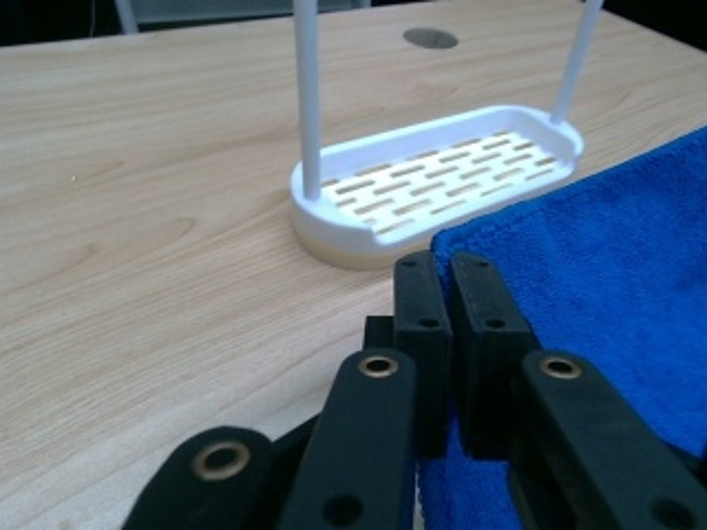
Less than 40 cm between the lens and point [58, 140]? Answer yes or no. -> Yes
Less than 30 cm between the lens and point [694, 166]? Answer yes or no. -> Yes
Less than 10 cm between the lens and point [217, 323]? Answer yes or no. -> No
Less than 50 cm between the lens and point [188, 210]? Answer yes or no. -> Yes
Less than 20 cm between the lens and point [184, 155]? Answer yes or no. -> No
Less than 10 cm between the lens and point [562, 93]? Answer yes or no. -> No
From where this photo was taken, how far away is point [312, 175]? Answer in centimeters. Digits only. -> 20.3
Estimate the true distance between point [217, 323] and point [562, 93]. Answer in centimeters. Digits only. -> 21.4
